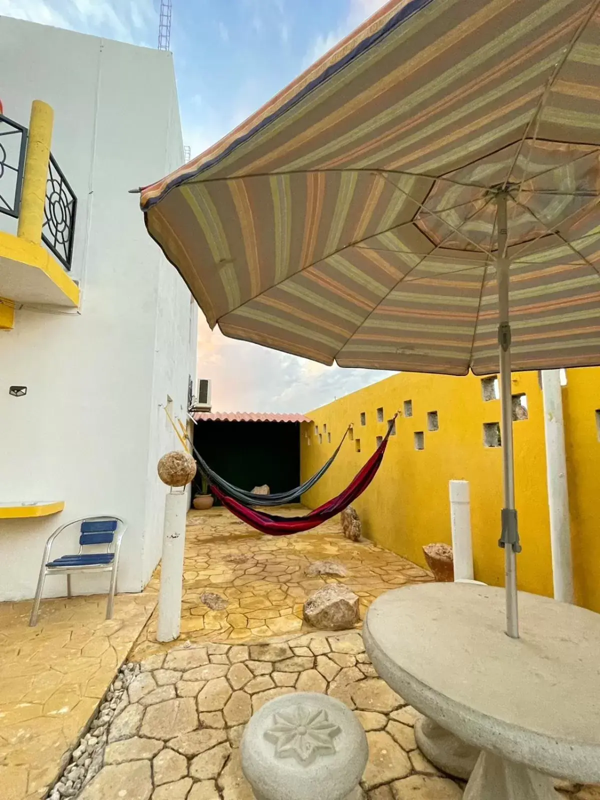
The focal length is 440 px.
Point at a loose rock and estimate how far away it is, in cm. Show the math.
Pixel: (332, 608)
Edges: (303, 610), (358, 606)
Size in pixels = sqrt((358 - 303)^2 + (610 - 606)^2) = 55 px
Physical size ≈ 33.7 cm
Depth = focal length * physical size / size in pixels = 440 * 33.7 / 55 = 269.6 cm
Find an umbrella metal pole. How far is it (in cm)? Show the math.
Pixel: (506, 422)
Edges: (502, 191), (512, 636)
Size in pixels = sqrt((512 - 502)^2 + (636 - 191)^2) = 445 px
Physical size ≈ 152.9 cm
Depth = focal length * physical size / size in pixels = 440 * 152.9 / 445 = 151.2 cm
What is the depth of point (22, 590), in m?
3.03
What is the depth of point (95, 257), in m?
3.34
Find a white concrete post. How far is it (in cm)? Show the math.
Pixel: (558, 486)
Edges: (550, 370), (564, 602)
Size in pixels = sqrt((564 - 550)^2 + (602 - 370)^2) = 232 px
Physical size ≈ 131.9 cm
Depth = focal length * physical size / size in pixels = 440 * 131.9 / 232 = 250.2 cm
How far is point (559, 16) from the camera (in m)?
1.03
